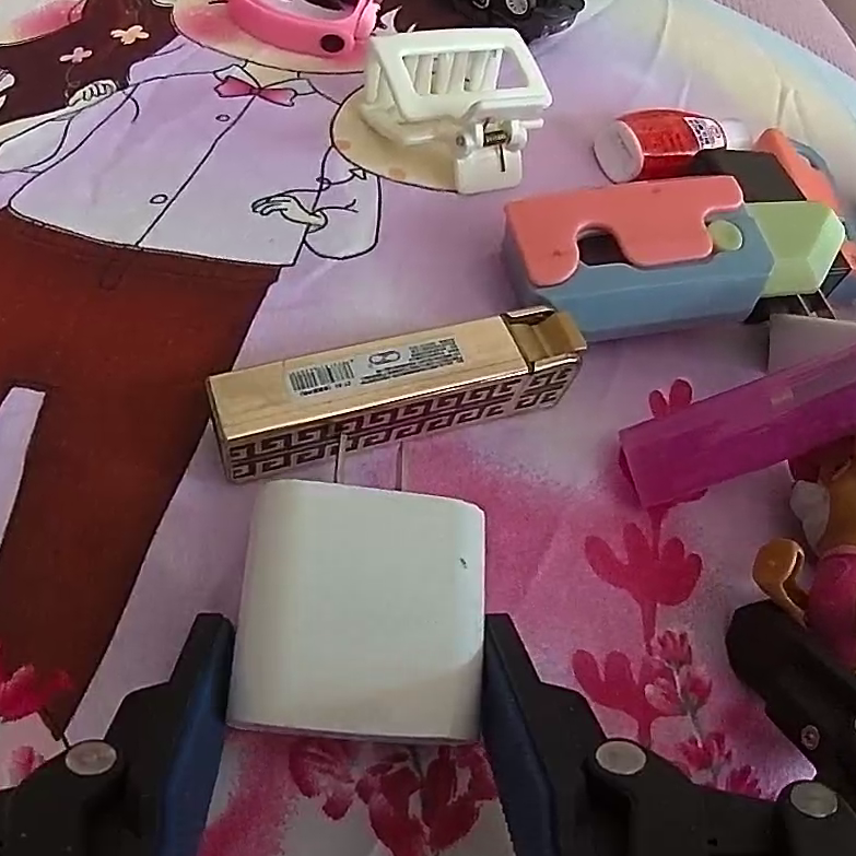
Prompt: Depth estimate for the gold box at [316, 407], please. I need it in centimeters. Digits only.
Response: 12.4

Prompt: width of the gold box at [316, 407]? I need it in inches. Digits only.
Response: 0.8

